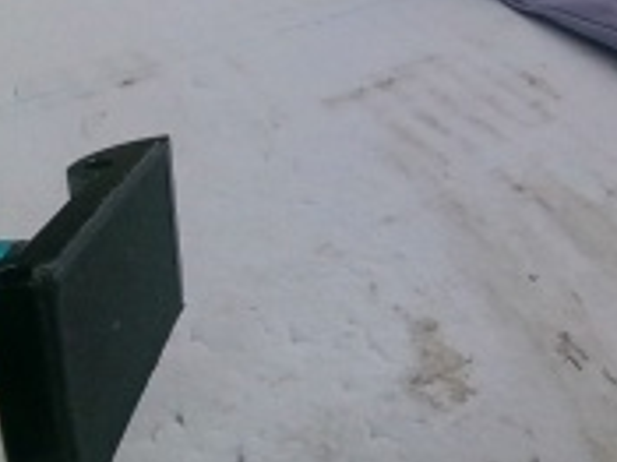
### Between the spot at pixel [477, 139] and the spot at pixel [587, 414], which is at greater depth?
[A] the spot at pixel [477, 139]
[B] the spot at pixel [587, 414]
A

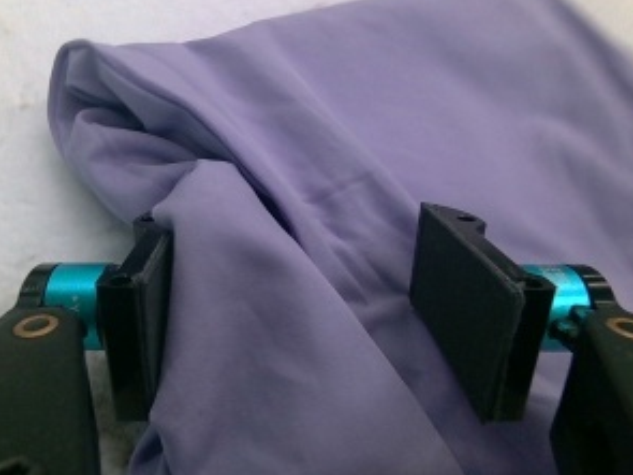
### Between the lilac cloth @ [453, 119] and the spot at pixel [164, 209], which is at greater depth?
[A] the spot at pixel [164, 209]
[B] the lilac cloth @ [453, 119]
B

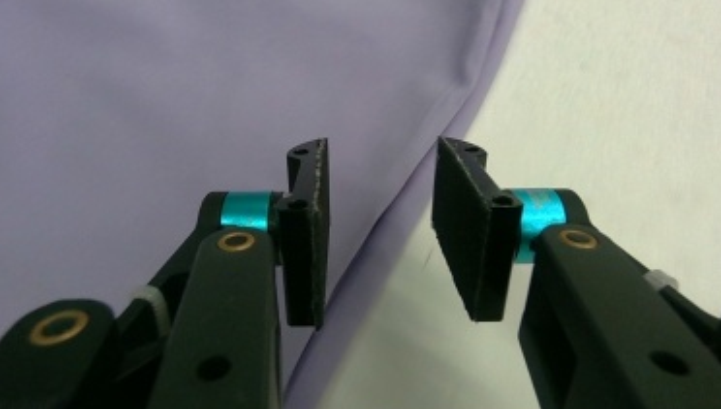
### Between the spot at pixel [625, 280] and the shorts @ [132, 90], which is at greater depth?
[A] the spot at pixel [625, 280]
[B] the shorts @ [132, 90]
B

